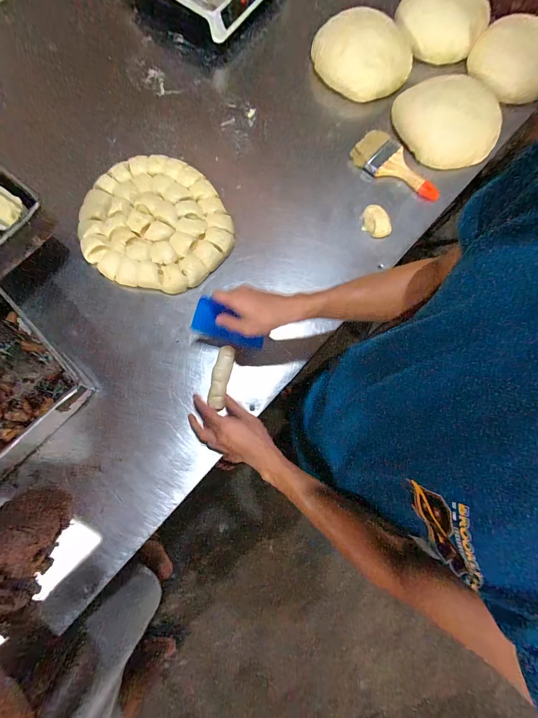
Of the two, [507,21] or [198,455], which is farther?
[507,21]

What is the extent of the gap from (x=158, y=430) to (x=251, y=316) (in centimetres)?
28.2

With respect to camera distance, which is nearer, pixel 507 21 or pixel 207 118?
pixel 207 118

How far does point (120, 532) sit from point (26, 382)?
13.25 inches

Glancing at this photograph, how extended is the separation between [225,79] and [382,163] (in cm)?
57.2

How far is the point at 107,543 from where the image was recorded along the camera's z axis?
483 mm

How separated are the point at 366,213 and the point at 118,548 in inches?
32.22

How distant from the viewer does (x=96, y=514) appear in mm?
497

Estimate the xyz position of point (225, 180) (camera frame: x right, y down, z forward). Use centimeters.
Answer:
(-10.7, -41.4, 71.7)

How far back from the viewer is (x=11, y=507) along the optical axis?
0.47 metres

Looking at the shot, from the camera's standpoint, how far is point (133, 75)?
0.79 metres

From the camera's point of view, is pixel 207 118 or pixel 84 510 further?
pixel 207 118

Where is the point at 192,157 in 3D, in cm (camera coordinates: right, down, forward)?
(-18.2, -46.1, 70.5)

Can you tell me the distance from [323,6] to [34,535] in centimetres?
152.8

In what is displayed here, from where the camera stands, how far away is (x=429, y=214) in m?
0.72

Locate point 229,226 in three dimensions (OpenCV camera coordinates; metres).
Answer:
(-0.089, -0.278, 0.650)

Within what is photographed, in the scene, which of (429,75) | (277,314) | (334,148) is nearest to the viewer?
(277,314)

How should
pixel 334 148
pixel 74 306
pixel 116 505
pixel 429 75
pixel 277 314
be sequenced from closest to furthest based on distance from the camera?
pixel 277 314 < pixel 116 505 < pixel 74 306 < pixel 334 148 < pixel 429 75

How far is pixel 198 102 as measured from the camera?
73.7cm

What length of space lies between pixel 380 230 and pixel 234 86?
678 mm

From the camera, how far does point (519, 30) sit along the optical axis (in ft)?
2.80

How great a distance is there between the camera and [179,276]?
60.6cm

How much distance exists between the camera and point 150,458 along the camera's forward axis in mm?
527
